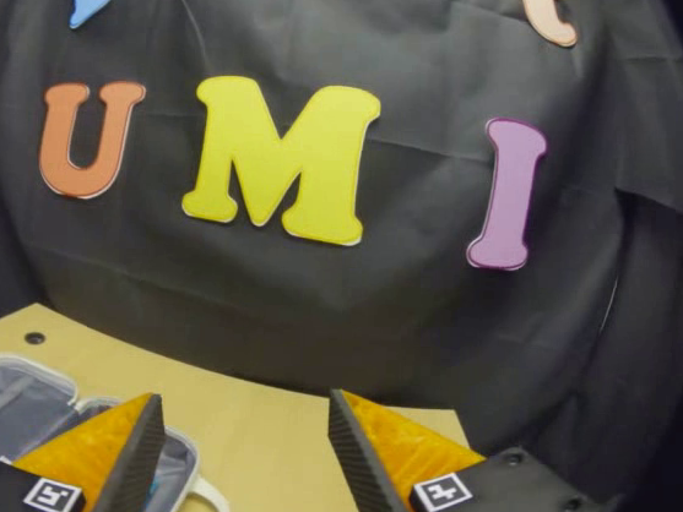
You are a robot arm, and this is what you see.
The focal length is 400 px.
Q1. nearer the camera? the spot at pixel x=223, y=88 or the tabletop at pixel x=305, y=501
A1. tabletop at pixel x=305, y=501

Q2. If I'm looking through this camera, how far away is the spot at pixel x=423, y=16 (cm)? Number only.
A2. 67.6

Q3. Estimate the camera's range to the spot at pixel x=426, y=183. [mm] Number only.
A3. 702

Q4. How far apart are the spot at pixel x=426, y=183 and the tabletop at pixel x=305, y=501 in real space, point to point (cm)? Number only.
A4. 64.1

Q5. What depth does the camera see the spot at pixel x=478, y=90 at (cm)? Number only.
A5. 68.9

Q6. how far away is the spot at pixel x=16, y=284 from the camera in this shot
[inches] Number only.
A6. 32.2

